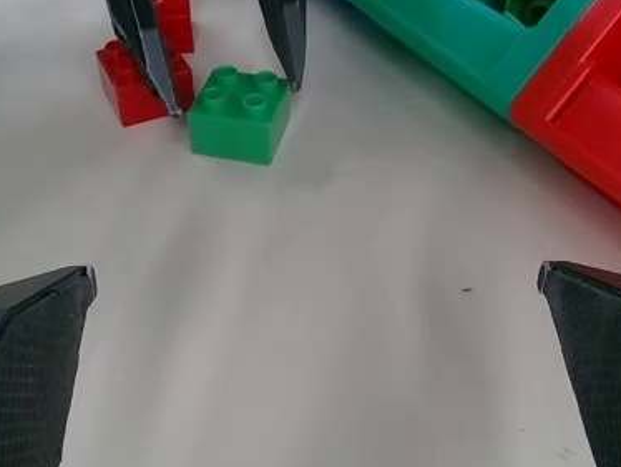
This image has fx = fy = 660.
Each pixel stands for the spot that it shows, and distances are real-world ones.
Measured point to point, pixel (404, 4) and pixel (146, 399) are 18.3 cm apart.
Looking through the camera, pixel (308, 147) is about 25.8 cm away.
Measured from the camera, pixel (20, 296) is 7.9 cm away.
